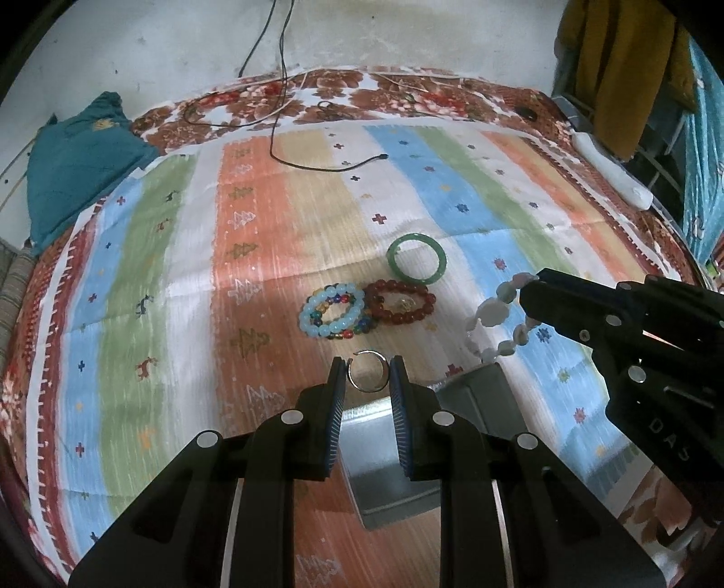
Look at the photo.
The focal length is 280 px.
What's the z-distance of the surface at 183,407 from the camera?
21.7 cm
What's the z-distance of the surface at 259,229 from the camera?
35.5 cm
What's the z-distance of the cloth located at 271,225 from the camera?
36.1 cm
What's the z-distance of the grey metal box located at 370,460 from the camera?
21.5 cm
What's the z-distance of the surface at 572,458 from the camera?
20.7 cm
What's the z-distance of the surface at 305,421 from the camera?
7.6 cm
